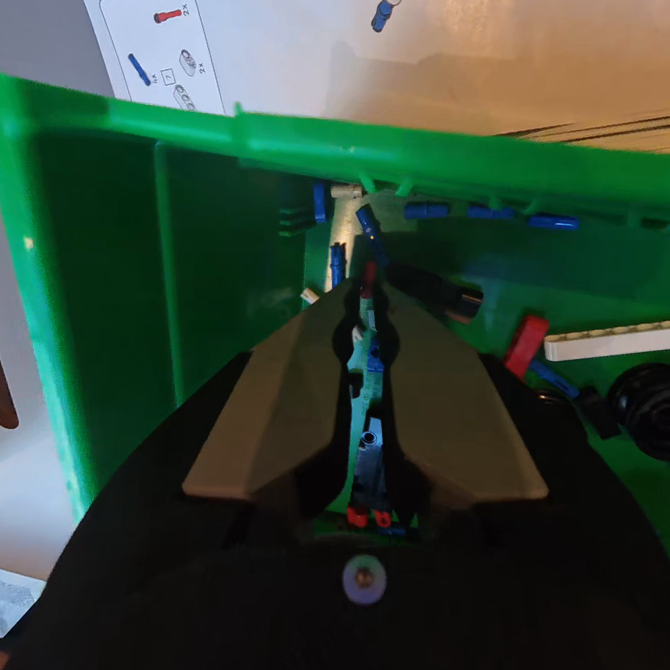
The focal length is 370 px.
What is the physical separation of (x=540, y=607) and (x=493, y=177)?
0.182 ft

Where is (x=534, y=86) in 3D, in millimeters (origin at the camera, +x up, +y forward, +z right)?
(76, 105, 61)

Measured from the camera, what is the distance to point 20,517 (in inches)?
11.66

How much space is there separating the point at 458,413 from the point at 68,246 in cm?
7.6

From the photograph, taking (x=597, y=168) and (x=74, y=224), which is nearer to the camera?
(x=597, y=168)

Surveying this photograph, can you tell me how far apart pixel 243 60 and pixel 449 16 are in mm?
67

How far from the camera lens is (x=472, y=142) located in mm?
45

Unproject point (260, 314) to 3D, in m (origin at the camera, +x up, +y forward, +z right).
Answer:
(0.008, 0.132, -0.025)

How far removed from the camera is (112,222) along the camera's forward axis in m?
0.07

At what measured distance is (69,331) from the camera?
0.224ft

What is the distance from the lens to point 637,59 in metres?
0.10

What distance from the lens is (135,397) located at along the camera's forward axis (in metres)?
0.09

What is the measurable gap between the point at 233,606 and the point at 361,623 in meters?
0.02

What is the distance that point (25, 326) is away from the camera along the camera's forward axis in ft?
0.71

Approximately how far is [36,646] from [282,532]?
0.103 feet

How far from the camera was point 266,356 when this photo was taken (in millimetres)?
97

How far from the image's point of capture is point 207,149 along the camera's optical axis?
0.212 ft

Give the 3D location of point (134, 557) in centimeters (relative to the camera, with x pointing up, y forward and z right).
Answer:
(-3.3, 6.0, -2.9)

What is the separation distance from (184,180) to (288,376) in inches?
1.91
